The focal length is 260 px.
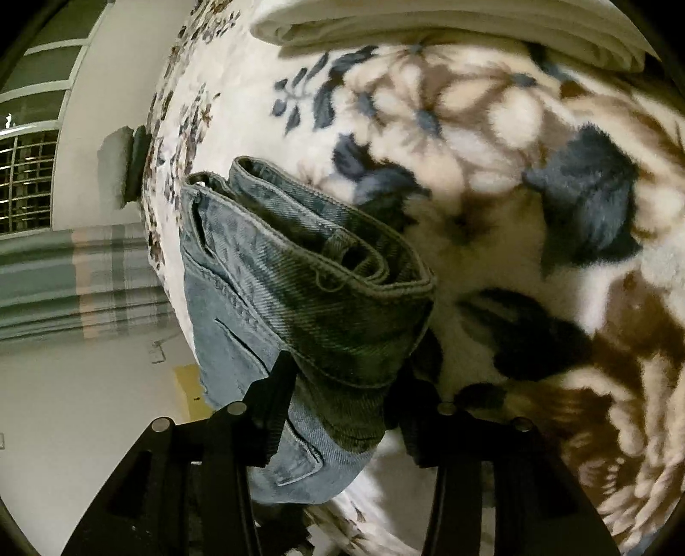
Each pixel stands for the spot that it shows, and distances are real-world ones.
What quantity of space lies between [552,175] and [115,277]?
1.674 m

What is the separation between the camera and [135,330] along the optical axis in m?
1.271

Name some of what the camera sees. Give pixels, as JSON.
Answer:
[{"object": "folded cream sheet", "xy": [451, 13]}, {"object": "floral fleece blanket", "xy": [514, 170]}, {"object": "striped curtain", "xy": [64, 283]}]

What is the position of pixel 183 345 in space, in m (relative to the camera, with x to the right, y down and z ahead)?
(-1.016, 0.362, 1.466)

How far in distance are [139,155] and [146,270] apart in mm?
775

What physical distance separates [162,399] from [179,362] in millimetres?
289

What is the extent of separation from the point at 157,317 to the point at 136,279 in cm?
29.9

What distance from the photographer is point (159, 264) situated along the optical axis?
57.6 centimetres

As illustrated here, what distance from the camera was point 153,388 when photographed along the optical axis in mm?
1154

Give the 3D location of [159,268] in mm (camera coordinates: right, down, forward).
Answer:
(-491, -58, 593)

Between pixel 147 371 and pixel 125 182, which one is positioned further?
pixel 147 371

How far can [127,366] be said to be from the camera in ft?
3.748

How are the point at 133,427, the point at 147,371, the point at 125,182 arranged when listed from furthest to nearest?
the point at 147,371 → the point at 133,427 → the point at 125,182

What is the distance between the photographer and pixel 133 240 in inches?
43.12

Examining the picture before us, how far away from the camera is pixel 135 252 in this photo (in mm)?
1125

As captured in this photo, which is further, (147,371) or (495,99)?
(147,371)

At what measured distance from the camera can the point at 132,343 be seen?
125.1cm

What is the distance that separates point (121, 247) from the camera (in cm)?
105.1
